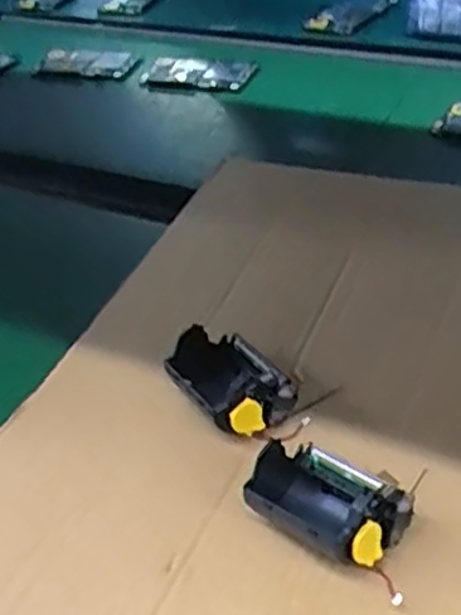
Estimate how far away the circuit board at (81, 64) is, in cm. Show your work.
Endpoints: (40, 62), (135, 66)
Physical size ≈ 10.6 cm
Size in pixels = √((135 - 40)² + (66 - 62)²) = 95 px
Focal length ≈ 810 px
Distance from the camera = focal length × physical size / size in pixels = 810 × 10.6 / 95 = 90.4 cm
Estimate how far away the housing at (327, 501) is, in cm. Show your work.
Endpoints: (254, 465), (402, 537)
Physical size ≈ 8.3 cm
Size in pixels = √((402 - 254)² + (537 - 465)²) = 165 px
Distance from the camera = focal length × physical size / size in pixels = 810 × 8.3 / 165 = 40.7 cm
